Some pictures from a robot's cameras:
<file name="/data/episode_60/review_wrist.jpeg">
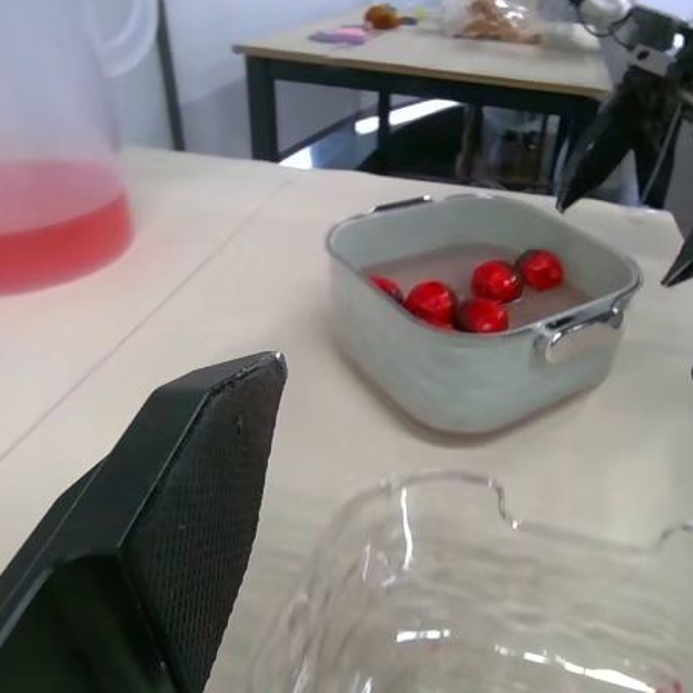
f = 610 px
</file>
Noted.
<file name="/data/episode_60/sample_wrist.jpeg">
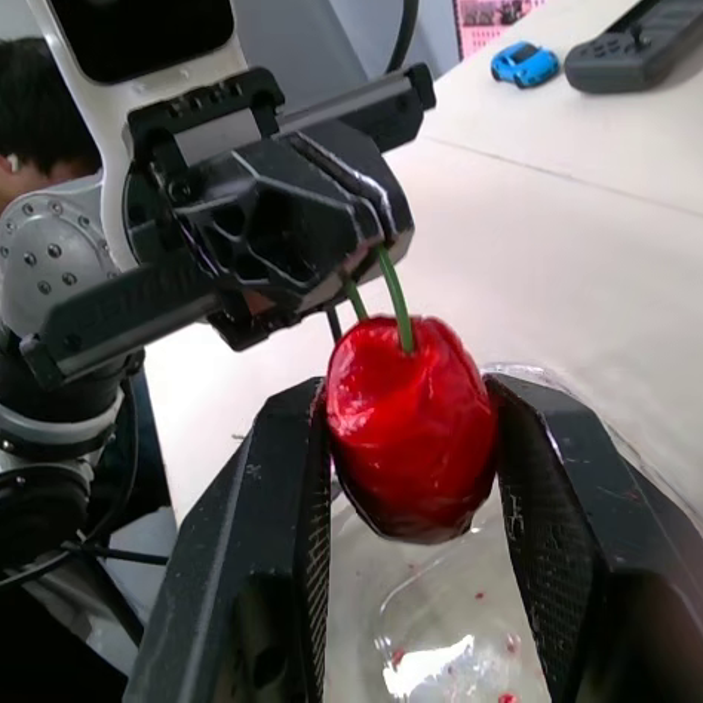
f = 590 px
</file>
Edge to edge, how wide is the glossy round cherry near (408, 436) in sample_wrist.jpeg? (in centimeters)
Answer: About 2.3 cm
